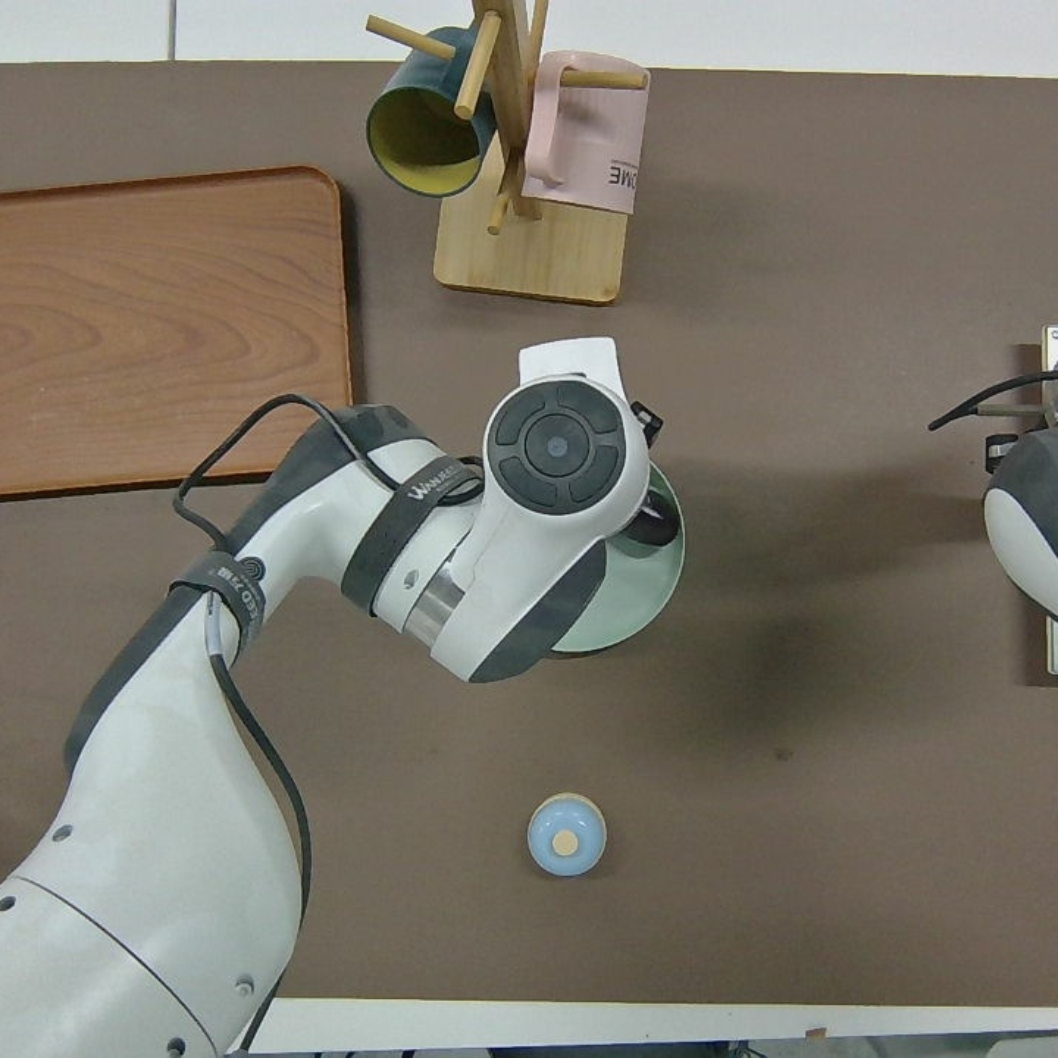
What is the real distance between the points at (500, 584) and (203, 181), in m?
0.57
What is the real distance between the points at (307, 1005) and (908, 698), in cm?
55.4
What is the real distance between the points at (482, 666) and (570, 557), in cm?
7.5
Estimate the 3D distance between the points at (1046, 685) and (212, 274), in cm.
78.9
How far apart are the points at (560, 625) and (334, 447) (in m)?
0.15
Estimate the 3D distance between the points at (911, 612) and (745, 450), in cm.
19.4
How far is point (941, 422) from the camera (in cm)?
85.1
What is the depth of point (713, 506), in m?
0.85
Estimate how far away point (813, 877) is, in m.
0.83
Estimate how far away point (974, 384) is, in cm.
86.5
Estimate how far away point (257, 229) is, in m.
0.87
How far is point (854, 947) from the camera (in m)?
0.82
